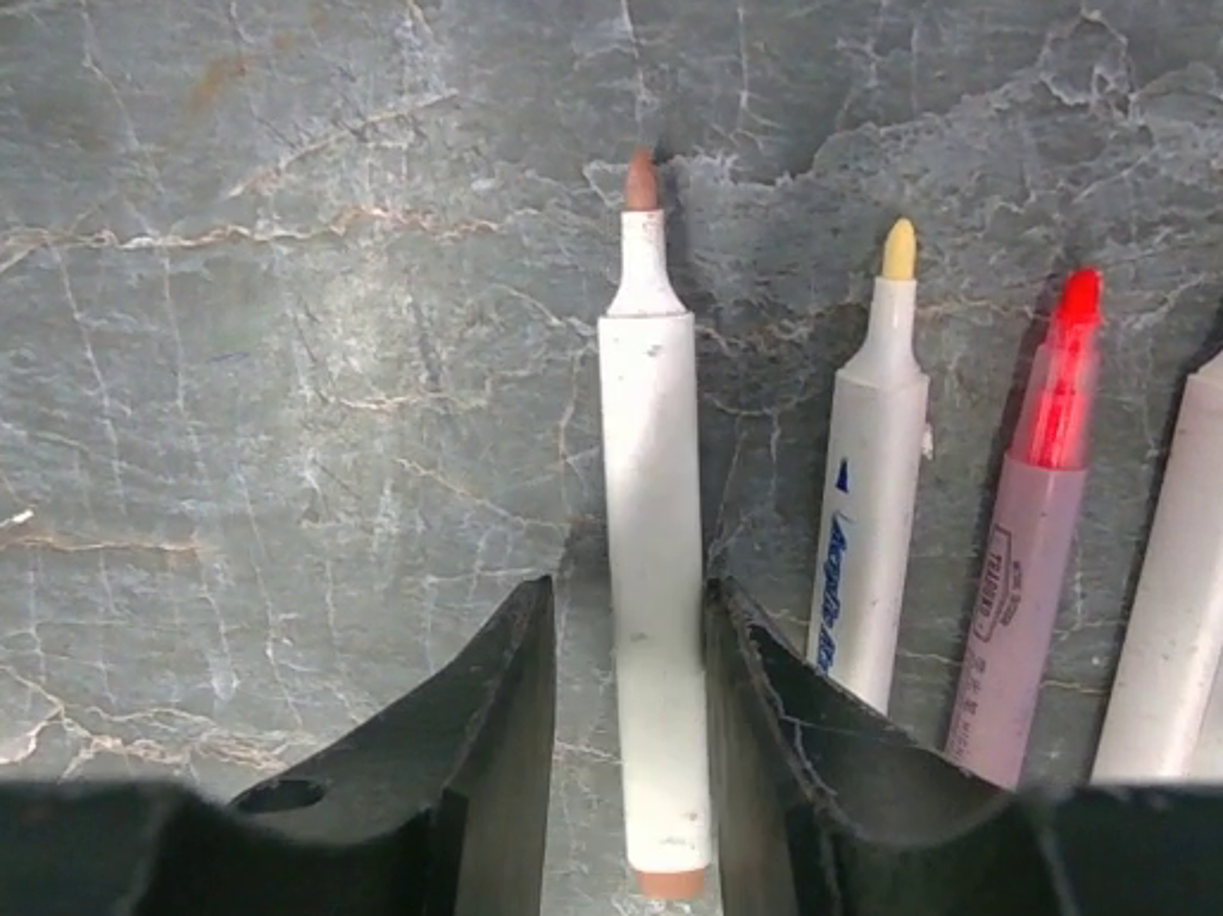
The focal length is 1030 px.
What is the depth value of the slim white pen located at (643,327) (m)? 0.133 meters
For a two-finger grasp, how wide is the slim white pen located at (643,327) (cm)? 1.3 centimeters
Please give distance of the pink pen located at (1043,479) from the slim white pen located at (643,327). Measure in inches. 2.3 inches
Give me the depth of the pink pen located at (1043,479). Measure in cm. 13.9 centimeters
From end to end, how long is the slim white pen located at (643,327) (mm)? 111 millimeters
